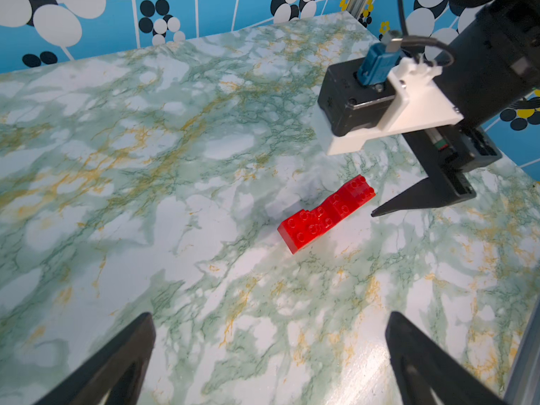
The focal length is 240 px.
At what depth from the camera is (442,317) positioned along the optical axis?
1.096 ft

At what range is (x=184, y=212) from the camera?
307 millimetres

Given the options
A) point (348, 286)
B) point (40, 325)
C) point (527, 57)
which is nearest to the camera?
point (527, 57)

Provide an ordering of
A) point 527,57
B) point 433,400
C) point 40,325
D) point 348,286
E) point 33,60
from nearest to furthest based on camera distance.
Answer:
point 433,400 < point 527,57 < point 40,325 < point 348,286 < point 33,60

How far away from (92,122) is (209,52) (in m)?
0.249

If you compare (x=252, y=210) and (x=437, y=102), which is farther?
(x=252, y=210)

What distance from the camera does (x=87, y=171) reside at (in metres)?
0.296

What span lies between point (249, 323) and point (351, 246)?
0.566 ft

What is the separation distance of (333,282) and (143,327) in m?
0.267

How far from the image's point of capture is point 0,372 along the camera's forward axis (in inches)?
8.24

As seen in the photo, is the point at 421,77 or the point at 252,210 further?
the point at 252,210

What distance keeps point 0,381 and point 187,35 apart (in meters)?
0.535

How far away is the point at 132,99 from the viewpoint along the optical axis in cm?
35.8

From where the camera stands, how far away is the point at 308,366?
270 mm

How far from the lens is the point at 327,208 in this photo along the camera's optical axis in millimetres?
297

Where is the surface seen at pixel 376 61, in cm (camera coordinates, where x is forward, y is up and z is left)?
(12.5, 7.1, -5.7)

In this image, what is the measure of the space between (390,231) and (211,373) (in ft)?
0.989

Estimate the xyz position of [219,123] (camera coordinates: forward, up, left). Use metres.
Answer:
(0.382, 0.122, 0.082)

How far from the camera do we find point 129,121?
341 mm

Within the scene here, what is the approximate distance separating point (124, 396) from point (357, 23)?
2.718 feet

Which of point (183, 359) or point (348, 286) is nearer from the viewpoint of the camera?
point (183, 359)

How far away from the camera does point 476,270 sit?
383 millimetres

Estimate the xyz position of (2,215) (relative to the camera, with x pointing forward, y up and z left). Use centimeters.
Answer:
(25.4, -1.3, 29.3)
